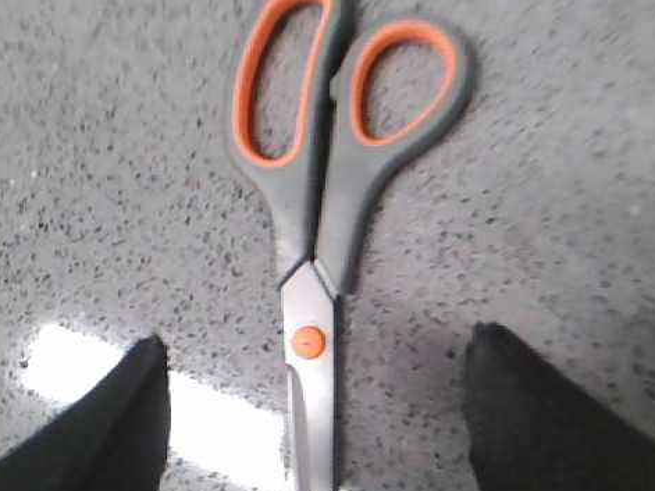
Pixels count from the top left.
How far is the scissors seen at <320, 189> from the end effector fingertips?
4.0 inches
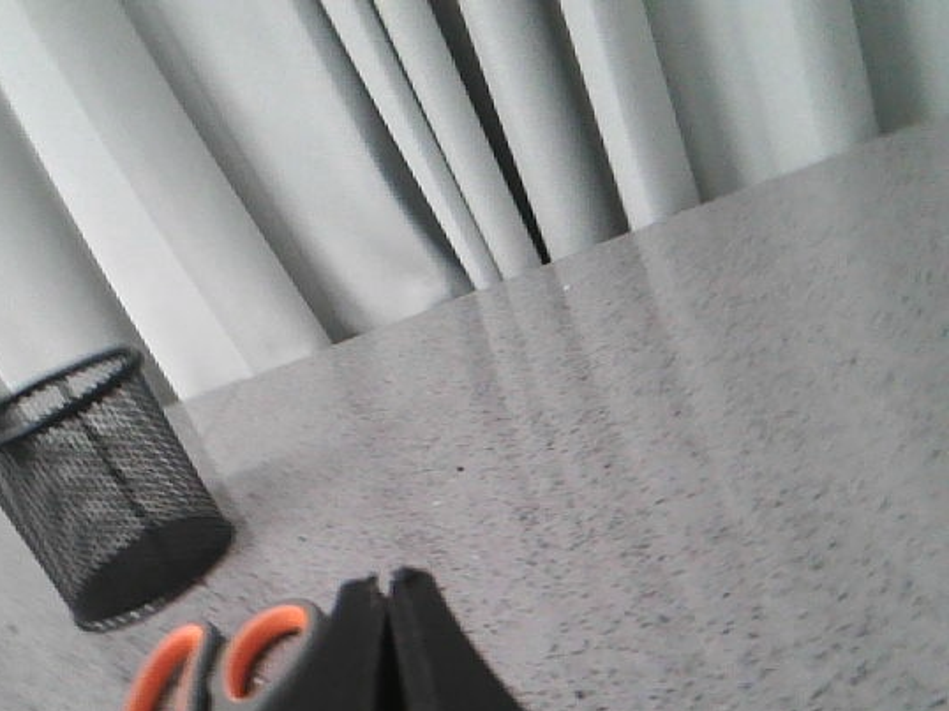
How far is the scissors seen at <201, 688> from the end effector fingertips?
7.6 inches
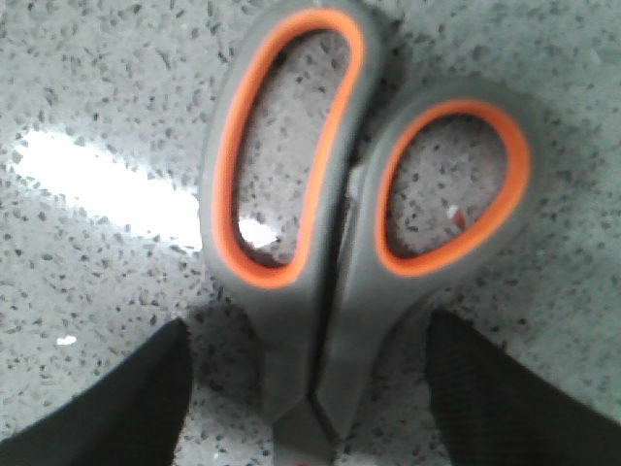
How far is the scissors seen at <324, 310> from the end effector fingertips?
0.4 inches
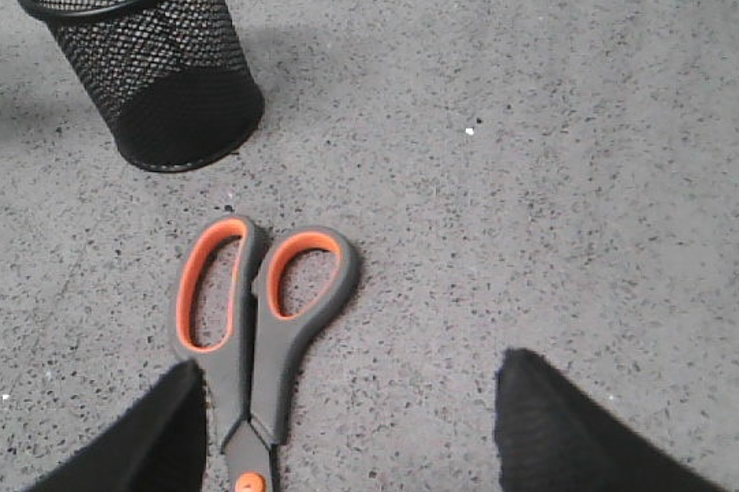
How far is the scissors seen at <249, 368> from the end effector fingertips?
5.8 inches
